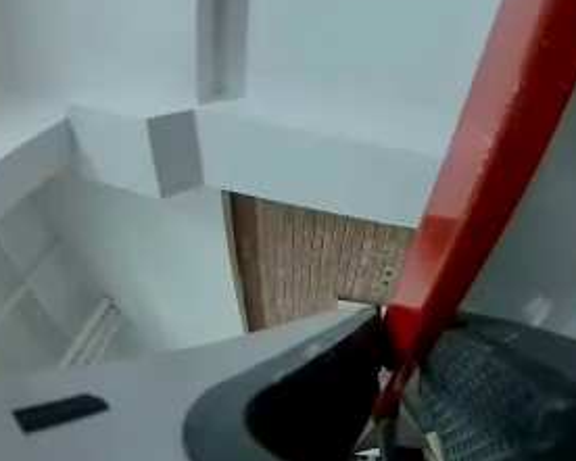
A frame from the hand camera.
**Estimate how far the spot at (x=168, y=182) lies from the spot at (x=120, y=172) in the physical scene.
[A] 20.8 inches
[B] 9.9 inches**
B

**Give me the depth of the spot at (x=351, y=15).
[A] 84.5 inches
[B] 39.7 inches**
B

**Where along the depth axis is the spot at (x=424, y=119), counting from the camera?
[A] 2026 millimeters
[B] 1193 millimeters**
B

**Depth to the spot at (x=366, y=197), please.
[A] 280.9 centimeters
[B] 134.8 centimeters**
B

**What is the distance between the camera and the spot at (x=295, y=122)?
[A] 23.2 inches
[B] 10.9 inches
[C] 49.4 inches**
C

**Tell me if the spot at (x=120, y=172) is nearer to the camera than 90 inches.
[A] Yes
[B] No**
A

